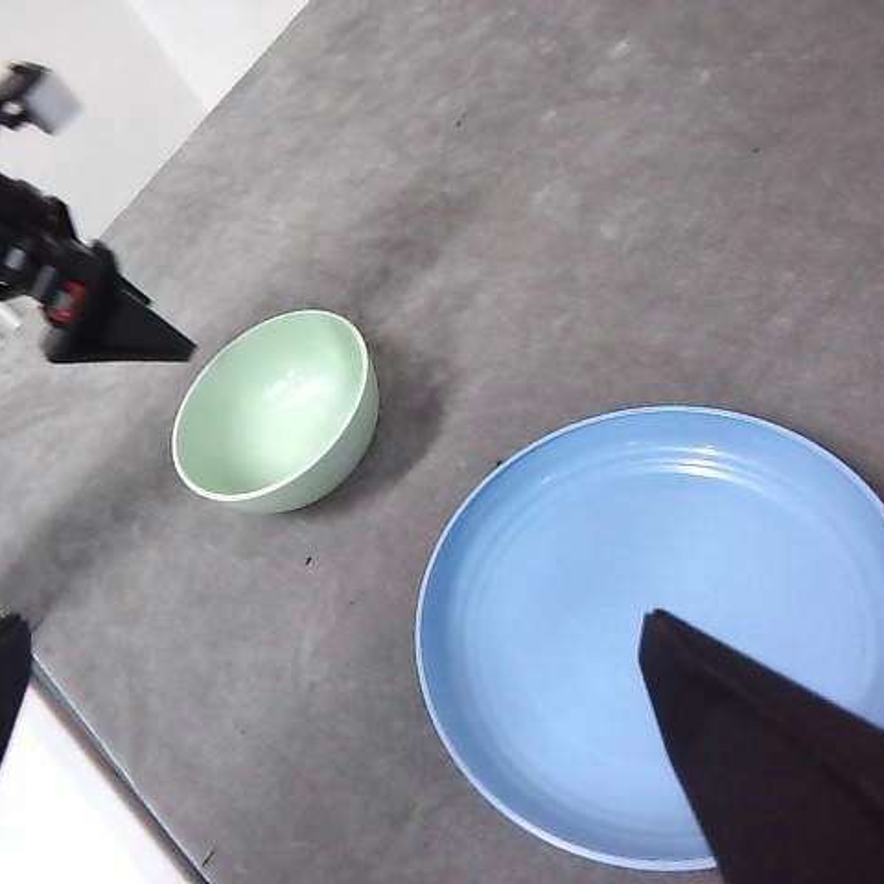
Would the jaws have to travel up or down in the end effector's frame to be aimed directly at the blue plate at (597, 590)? Down
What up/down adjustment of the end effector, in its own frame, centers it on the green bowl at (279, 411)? Down by 110 mm
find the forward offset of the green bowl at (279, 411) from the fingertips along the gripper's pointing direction 416 mm
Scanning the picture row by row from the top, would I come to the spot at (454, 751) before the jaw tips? No
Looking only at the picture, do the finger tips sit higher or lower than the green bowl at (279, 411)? Lower
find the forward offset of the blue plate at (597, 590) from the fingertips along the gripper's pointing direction 219 mm
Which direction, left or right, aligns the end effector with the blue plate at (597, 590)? Right
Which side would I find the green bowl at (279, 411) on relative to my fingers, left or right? Left
